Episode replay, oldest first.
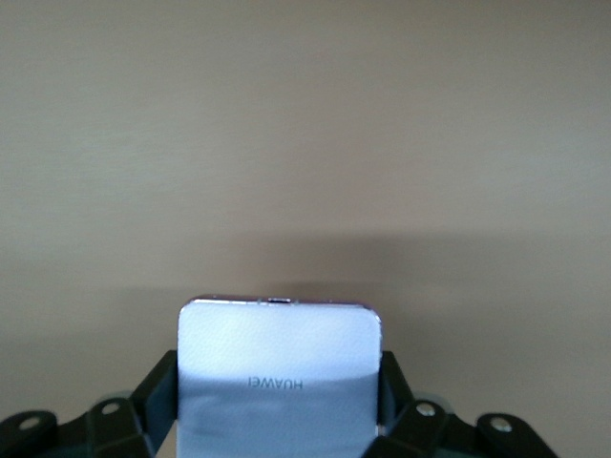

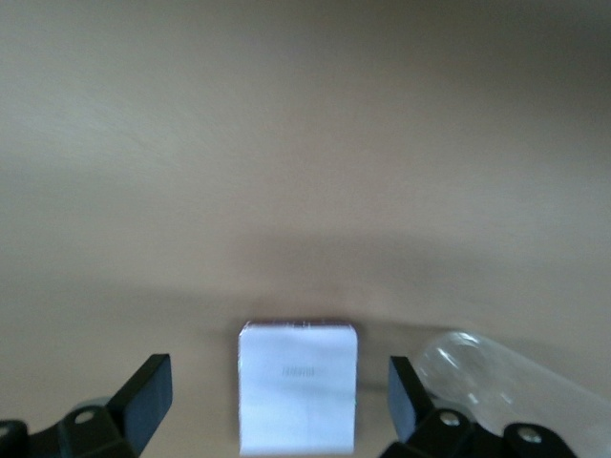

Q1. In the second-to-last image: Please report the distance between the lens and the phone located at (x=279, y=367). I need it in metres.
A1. Approx. 0.135 metres.

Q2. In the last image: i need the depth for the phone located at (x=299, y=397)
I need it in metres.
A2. Approx. 0.237 metres.

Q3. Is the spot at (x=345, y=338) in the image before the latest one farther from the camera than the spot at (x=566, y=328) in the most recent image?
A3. Nope.

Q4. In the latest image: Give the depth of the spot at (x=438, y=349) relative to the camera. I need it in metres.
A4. Approx. 0.260 metres.

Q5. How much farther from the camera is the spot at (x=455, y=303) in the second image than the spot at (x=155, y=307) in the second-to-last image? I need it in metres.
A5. 0.035 metres.

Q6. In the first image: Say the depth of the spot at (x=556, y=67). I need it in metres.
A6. Approx. 0.235 metres.

